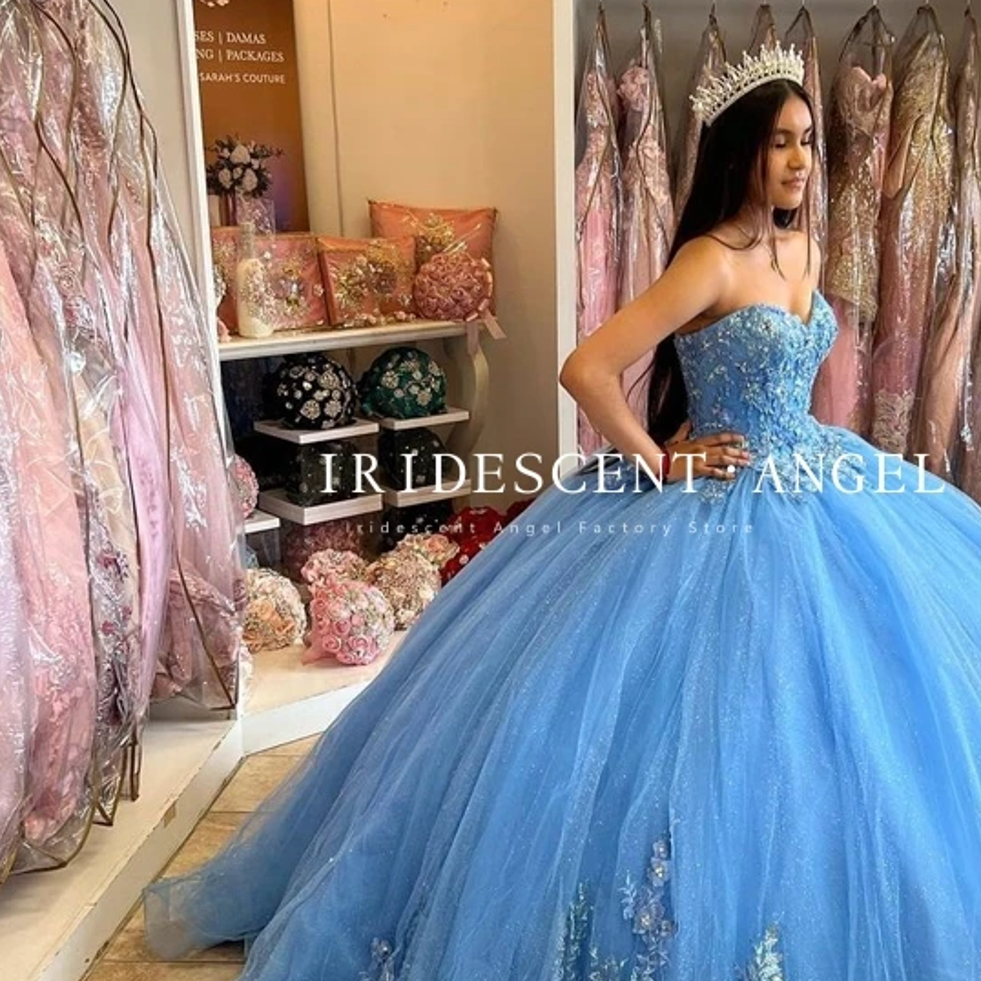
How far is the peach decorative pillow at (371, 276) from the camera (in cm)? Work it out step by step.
Endpoints: (321, 273), (413, 273)
Actual size ≈ 24.7 cm
Apparent size = 413 - 321 = 92 px
Focal length ≈ 1370 px
Depth = focal length * actual size / apparent size = 1370 * 24.7 / 92 = 367.8 cm
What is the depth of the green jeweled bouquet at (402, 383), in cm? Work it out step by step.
Endpoints: (357, 386), (446, 385)
Actual size ≈ 24.2 cm
Apparent size = sqrt((446 - 357)^2 + (386 - 385)^2) = 89 px
Depth = focal length * actual size / apparent size = 1370 * 24.2 / 89 = 372.5 cm
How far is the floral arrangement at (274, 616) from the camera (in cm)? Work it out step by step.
Endpoints: (264, 567), (264, 651)
Actual size ≈ 20.8 cm
Apparent size = 651 - 567 = 84 px
Depth = focal length * actual size / apparent size = 1370 * 20.8 / 84 = 339.2 cm
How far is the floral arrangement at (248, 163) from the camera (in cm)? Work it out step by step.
Endpoints: (205, 153), (282, 153)
Actual size ≈ 20.7 cm
Apparent size = 282 - 205 = 77 px
Depth = focal length * actual size / apparent size = 1370 * 20.7 / 77 = 368.3 cm
